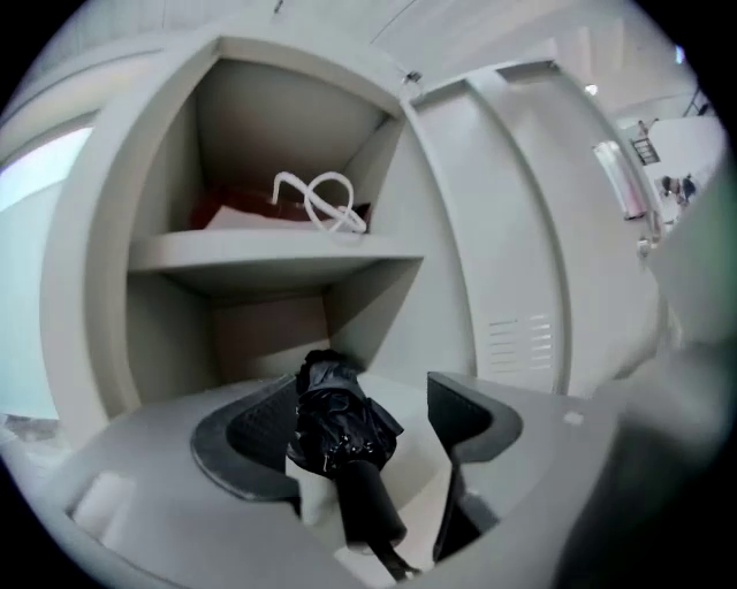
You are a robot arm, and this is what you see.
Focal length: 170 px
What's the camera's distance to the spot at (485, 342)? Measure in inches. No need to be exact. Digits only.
6

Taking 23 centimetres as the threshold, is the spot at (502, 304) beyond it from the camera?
no

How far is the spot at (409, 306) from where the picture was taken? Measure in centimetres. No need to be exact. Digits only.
23

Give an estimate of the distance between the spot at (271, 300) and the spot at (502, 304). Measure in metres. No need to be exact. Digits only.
0.45

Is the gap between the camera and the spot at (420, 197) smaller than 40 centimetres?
yes

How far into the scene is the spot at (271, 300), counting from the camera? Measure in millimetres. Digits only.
398

